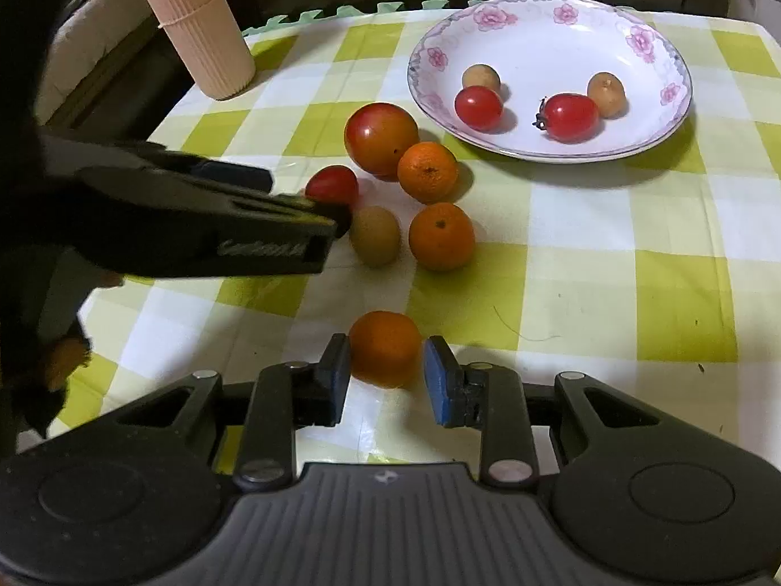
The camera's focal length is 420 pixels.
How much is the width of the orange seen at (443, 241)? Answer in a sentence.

The width across the orange seen at (443, 241) works out to 3.1cm.

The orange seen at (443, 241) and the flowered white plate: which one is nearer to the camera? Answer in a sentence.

Of the orange seen at (443, 241) and the flowered white plate, nearest the camera position is the orange.

